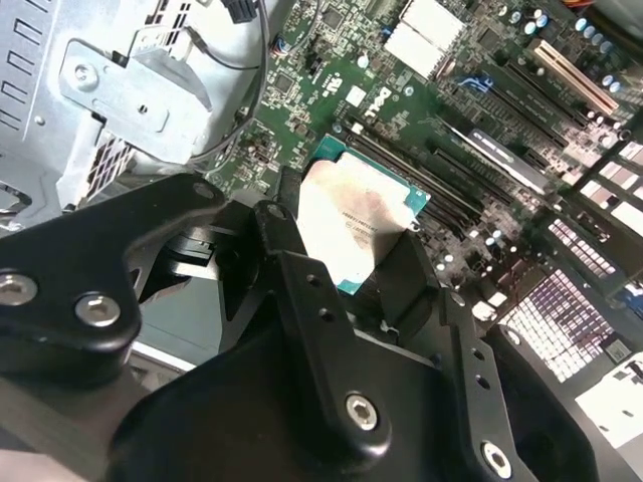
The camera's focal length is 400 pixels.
3D distance between the spot at pixel column 532, row 285 and the spot at pixel column 168, row 134:
33.8 centimeters
depth reading for the spot at pixel column 532, row 285:
37.1 centimeters
more distant of the spot at pixel column 153, row 271 / the spot at pixel column 48, row 333:
the spot at pixel column 153, row 271
closest to lens, the spot at pixel column 147, row 339 or the spot at pixel column 306, row 446:
the spot at pixel column 306, row 446
camera range to the spot at pixel column 168, row 134:
25.0 centimeters
